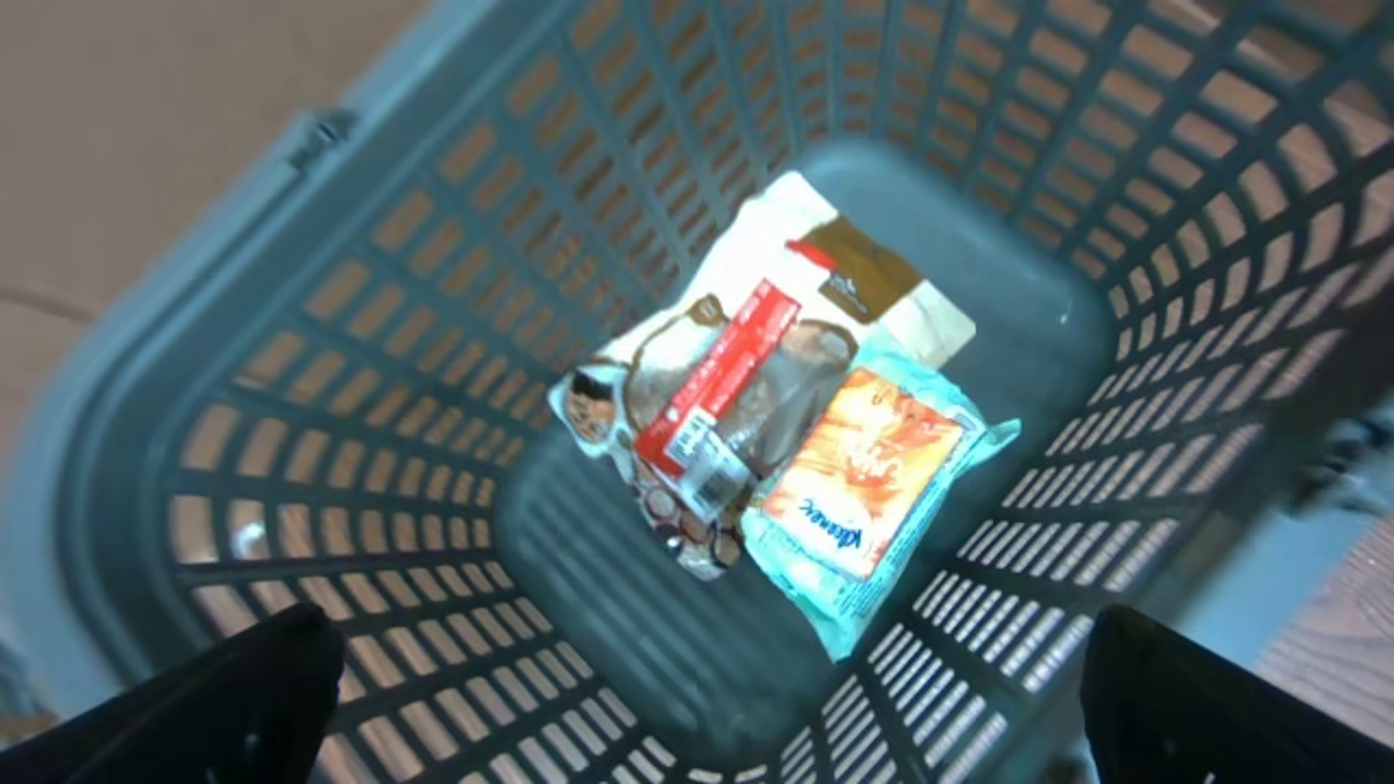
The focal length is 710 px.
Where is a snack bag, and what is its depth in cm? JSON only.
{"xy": [835, 523], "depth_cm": 28.1}
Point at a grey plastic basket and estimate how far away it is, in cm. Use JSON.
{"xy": [1116, 160], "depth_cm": 32.8}
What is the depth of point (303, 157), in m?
0.234
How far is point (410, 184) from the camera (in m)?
0.263
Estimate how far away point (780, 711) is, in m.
0.390
